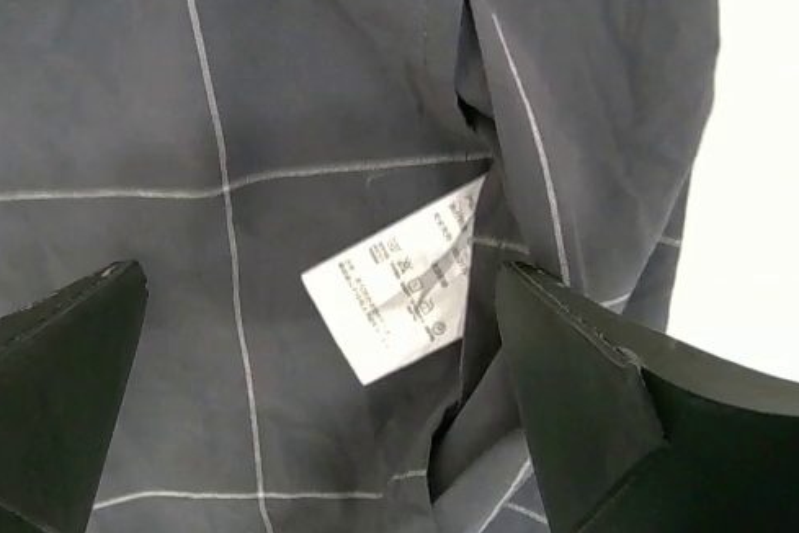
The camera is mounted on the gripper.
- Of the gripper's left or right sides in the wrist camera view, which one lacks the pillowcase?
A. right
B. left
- A.
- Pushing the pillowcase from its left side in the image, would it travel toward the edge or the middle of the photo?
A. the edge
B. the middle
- B.
